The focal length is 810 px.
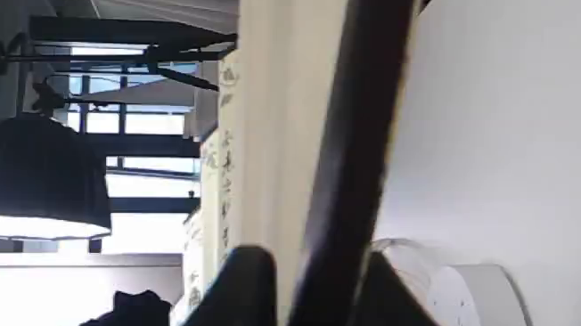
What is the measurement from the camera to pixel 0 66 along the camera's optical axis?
2.384 metres

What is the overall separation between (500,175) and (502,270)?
0.203 ft

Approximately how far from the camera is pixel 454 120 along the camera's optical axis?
2.096 feet

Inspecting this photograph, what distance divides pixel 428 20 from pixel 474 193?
19.8 cm

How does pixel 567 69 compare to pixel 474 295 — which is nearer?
pixel 567 69

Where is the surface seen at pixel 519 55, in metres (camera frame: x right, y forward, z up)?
(0.144, 0.504, 0.068)

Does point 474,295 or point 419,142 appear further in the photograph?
point 419,142

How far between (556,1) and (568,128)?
75mm

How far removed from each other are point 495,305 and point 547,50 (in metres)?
0.159

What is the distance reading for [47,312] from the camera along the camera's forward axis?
15.242 ft

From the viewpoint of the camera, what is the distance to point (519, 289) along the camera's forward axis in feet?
1.671

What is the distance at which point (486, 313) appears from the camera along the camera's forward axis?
1.632ft

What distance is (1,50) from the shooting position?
2.377 meters

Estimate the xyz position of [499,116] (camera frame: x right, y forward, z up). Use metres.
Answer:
(0.140, 0.540, 0.031)

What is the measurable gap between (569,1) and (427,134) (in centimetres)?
28.9

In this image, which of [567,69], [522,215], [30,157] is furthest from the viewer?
[30,157]

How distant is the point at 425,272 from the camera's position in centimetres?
72.0

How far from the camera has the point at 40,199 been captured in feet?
11.638

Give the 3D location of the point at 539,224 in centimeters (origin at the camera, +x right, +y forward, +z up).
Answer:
(14.6, 47.7, -3.6)

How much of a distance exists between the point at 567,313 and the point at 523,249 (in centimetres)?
6.6

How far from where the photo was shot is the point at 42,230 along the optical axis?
11.938ft

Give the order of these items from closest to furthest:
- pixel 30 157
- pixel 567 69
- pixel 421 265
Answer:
pixel 567 69 → pixel 421 265 → pixel 30 157
